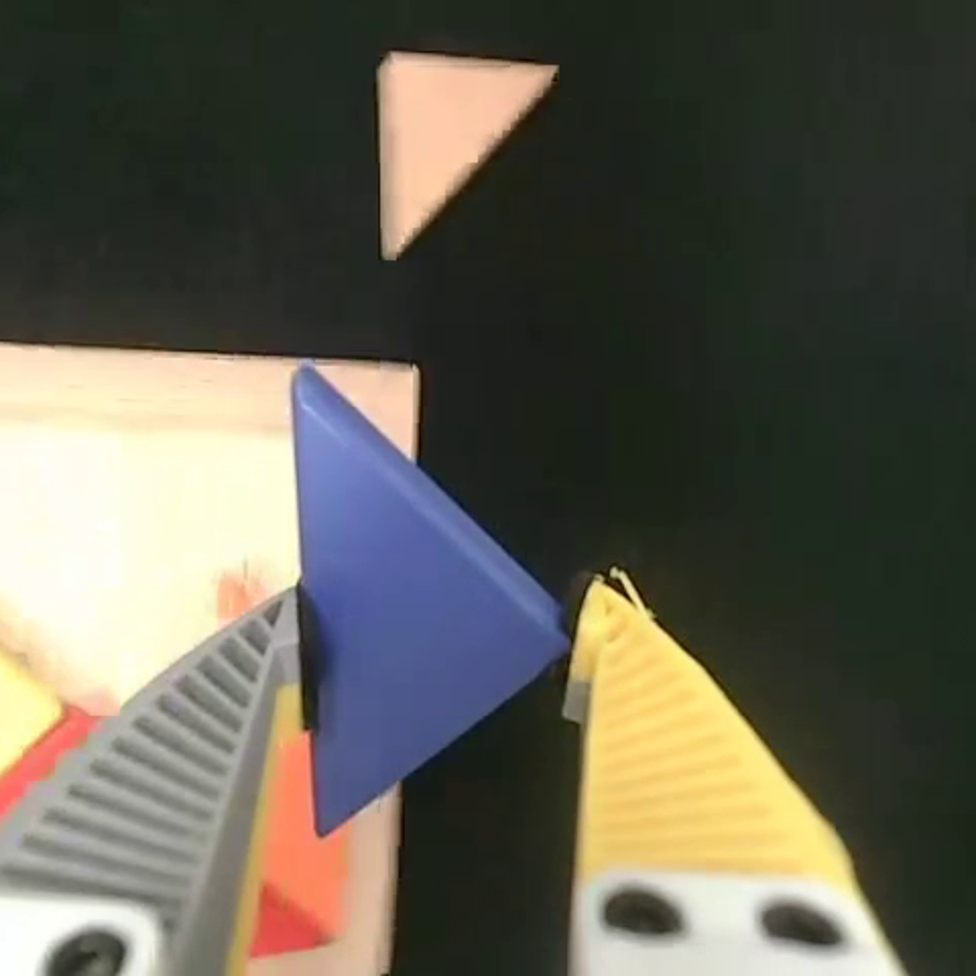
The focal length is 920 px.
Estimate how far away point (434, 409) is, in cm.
18.5
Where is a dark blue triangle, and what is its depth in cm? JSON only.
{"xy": [407, 590], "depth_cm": 12.0}
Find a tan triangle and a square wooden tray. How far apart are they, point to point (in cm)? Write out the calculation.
Tan triangle: at (442, 133), depth ≈ 17.9 cm
Square wooden tray: at (68, 381), depth ≈ 15.9 cm
Difference in the image plane ≈ 8.2 cm
Depth difference = 17.9 − 15.9 = 2.0 cm
Total distance = √(difference in the image plane² + depth difference²) = √(8.2² + 2.0²) = 8.4 cm
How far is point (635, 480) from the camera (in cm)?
20.4
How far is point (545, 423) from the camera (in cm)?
19.5
